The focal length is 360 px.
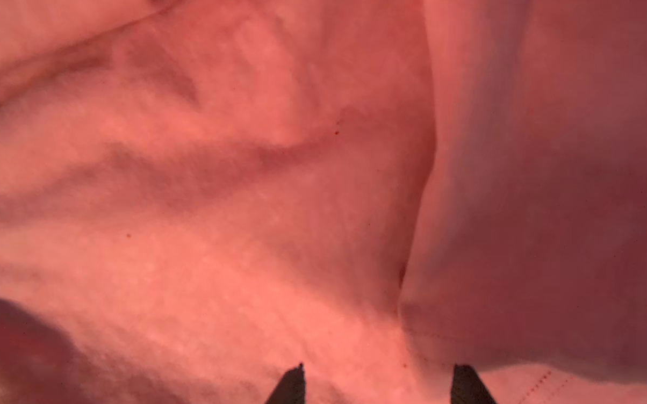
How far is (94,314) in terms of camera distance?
0.145m

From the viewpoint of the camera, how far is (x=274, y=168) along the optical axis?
0.123 metres

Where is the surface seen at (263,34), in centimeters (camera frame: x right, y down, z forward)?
(-1.7, -4.8, 11.2)

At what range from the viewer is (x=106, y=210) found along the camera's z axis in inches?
5.02

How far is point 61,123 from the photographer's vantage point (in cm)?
12.4

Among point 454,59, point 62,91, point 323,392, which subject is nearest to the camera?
point 454,59

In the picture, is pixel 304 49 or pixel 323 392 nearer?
pixel 304 49

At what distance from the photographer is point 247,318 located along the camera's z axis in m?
0.136

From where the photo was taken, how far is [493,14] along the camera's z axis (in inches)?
3.73

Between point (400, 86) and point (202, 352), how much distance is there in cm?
11.4

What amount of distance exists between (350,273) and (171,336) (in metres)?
0.070

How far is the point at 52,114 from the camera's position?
12.3 cm

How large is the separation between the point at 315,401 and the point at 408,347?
0.044m

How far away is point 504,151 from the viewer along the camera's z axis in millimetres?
107

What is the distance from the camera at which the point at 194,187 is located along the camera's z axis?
125 millimetres

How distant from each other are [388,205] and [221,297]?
0.066 m

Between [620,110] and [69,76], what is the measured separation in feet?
0.564

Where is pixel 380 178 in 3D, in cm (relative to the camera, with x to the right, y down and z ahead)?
(2.0, -0.8, 12.0)

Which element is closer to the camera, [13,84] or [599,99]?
[599,99]

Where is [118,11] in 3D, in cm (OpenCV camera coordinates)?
(-5.8, -5.2, 11.2)

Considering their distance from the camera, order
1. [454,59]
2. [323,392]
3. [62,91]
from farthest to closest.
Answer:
[323,392], [62,91], [454,59]

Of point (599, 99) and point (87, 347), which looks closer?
point (599, 99)

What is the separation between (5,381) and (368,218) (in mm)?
138
